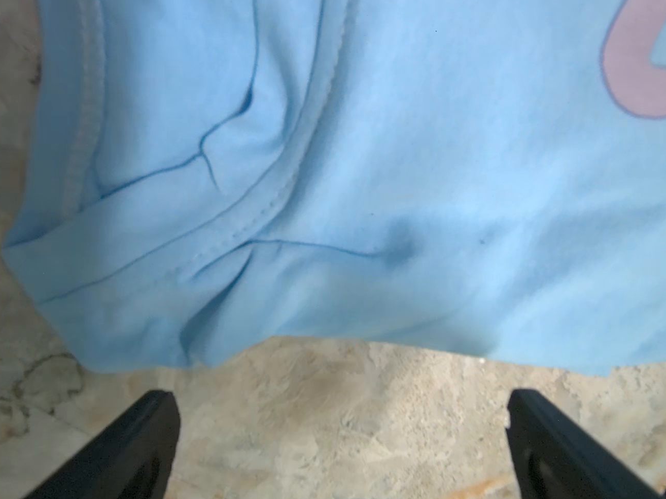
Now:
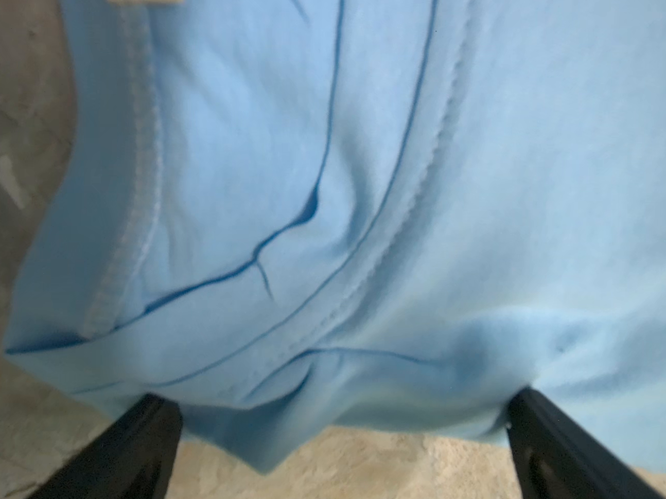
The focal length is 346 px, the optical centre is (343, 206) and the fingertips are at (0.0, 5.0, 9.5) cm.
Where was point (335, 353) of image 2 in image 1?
[274, 243]
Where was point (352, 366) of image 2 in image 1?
[289, 254]
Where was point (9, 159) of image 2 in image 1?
out of view
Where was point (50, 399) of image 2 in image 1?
[11, 308]
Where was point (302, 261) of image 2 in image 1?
[244, 153]
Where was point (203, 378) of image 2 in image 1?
[151, 258]
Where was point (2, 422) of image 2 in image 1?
out of view
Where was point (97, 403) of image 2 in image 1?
[57, 316]
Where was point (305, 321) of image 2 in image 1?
[247, 209]
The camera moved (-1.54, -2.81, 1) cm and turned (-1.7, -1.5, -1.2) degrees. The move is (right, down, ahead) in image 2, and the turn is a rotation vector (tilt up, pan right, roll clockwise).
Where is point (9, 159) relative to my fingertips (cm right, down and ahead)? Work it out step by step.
In image 1: out of view, so can't triangulate
Depth by eye ≈ 7.7 cm
Right of the camera = (x − centre x) × depth ÷ focal length = (9 − 343) × 7.7 ÷ 346 = -7.4 cm
Down from the camera = (y − centre y) × depth ÷ focal length = (159 − 206) × 7.7 ÷ 346 = -1.0 cm
From the fingertips = (right, down, depth) − fingertips = (-7.4, -1.0, 7.7) − (0.0, 5.0, 9.5) = (-7.4, -6.0, -1.8) cm
Would the fingertips close on that exact spot? no
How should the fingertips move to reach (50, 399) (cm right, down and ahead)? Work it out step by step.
In image 1: (11, 308)
Lens distortion: small
With the camera's turn undone = (11, 308) rotated by (1.7, 1.5, 1.2) degrees = (29, 288)
Disparity in y = 288 − 399 = -111 px
Pixels from centre = 288 − 206 = 82 px
Depth = (focal length × move down − pixels from centre × move ahead) ÷ disparity = (346 × (-2.81) − 82 × 1) ÷ (-111) = (-972.26 − 82) ÷ (-111) = -1054.26 ÷ (-111) = 9.5 cm
Right of the camera ≈ -8.0 cm
Down from the camera ≈ 5.0 cm
From the fingertips = (right, down, depth) − fingertips = (-8.0, 5.0, 9.5) − (0.0, 5.0, 9.5) = (-8.0, 0.0, 0.0) cm
Would the fingertips close on that exact spot? no
